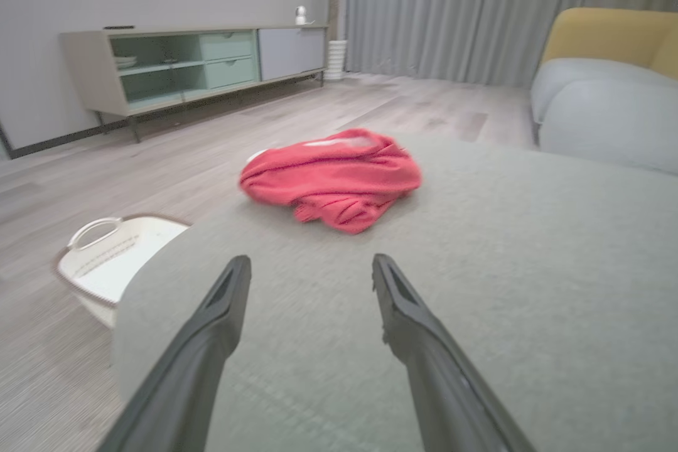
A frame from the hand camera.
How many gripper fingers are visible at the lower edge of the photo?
Two fingers.

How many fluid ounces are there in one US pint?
There are 16 US fluid ounces in one US pint.

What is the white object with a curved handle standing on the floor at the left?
It is a basket, apparently intended for laundry or storage.

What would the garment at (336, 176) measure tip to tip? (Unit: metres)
0.143 m

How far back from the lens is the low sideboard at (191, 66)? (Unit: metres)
1.668 m

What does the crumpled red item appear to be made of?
Fabric.

